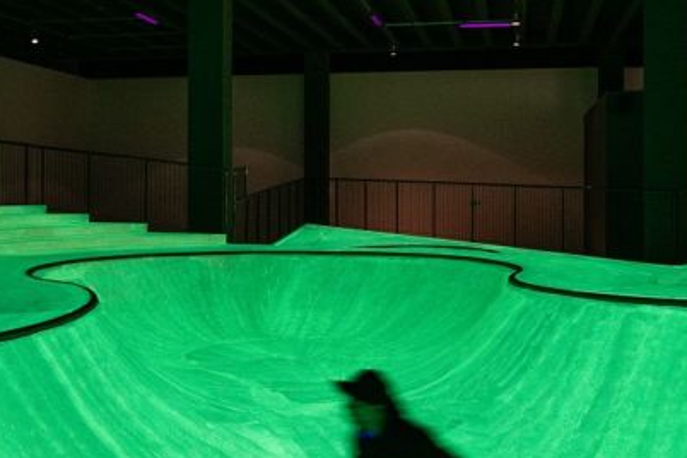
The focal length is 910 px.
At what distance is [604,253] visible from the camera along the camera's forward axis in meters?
17.9

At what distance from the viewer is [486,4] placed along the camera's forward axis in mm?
17414

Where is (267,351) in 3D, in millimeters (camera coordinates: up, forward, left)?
(-1198, 8825, 743)

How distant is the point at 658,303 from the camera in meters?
5.81

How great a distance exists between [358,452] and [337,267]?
313 inches

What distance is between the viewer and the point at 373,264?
35.5 feet

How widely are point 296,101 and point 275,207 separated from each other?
262 cm

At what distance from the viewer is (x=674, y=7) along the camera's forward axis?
558 inches

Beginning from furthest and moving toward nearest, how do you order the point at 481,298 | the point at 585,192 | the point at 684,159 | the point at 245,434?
the point at 585,192, the point at 684,159, the point at 481,298, the point at 245,434

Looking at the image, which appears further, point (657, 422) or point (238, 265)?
point (238, 265)

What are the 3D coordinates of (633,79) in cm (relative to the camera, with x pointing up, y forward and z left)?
(332, 2064, -648)

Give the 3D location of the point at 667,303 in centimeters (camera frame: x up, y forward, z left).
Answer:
(-48, 577, -207)

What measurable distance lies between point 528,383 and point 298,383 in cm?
192

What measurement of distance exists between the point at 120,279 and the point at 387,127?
41.5 feet

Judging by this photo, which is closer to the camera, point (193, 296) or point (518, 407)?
point (518, 407)

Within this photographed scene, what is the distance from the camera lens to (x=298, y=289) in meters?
10.8

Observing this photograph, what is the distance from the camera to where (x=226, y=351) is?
882 centimetres

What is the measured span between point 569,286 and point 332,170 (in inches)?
579

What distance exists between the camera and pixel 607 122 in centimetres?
1671

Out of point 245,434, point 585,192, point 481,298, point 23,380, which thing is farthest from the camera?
point 585,192

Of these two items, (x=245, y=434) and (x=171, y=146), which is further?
(x=171, y=146)

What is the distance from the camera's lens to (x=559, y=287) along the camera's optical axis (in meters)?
7.11

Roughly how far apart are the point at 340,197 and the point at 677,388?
16775 millimetres
